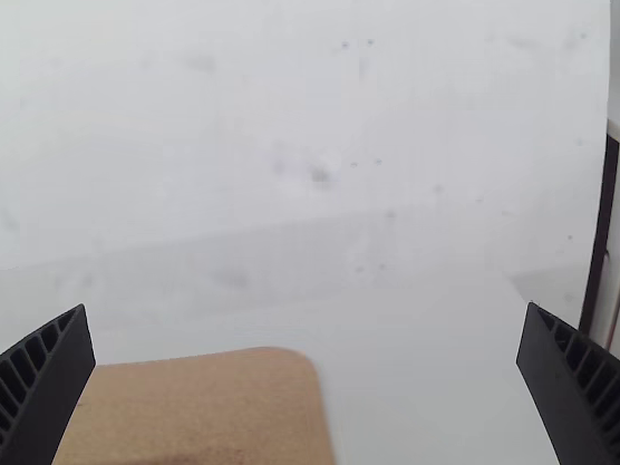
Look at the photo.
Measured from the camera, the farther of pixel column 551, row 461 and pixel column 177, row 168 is pixel column 177, row 168.
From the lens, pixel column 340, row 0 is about 648 millimeters away.
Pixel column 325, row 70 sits 686 millimeters from the camera.
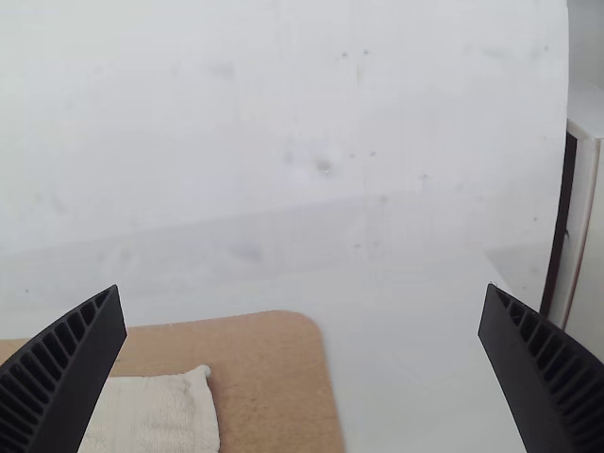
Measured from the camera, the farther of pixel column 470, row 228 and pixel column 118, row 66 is pixel column 470, row 228.
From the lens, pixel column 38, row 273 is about 778 millimeters away.
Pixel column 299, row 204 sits 763 millimeters from the camera.
